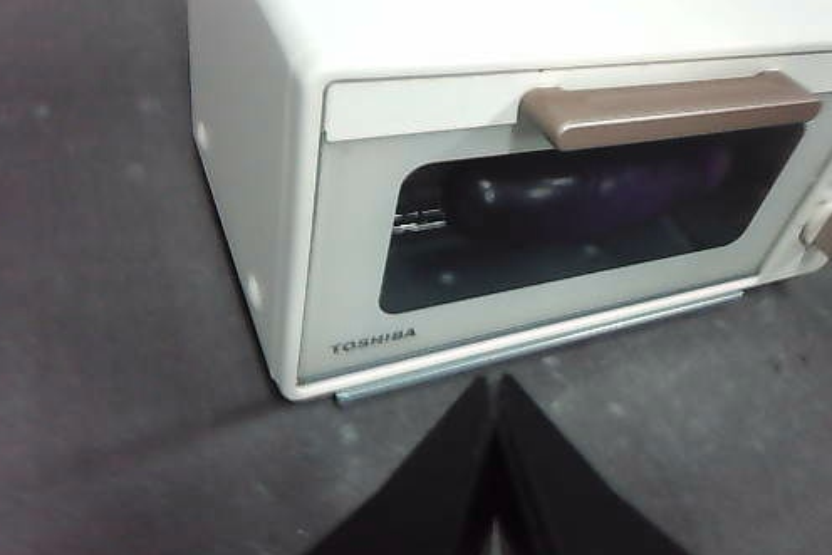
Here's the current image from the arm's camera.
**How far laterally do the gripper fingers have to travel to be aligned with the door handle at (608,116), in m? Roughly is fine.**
right 0.04 meters

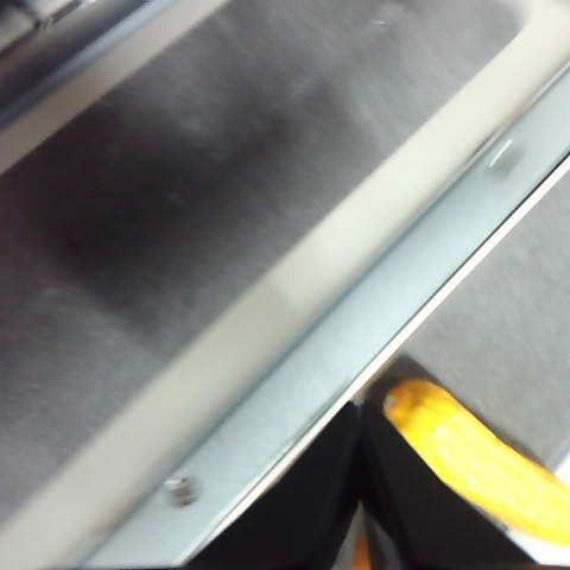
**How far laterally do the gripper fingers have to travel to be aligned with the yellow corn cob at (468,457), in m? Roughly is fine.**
right 0.05 meters

